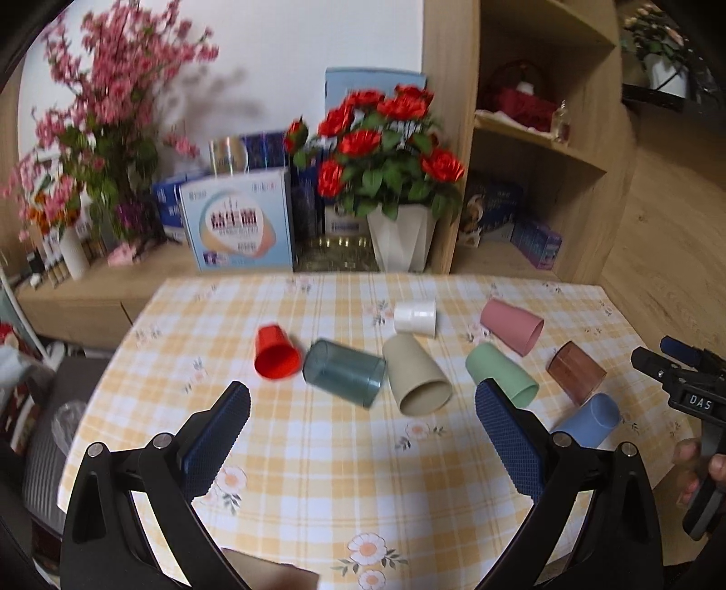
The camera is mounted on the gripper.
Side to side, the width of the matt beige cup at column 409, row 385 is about 2.4 in.
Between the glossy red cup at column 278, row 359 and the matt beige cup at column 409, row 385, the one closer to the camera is the matt beige cup.
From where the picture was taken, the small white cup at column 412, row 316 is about 17.1 in away.
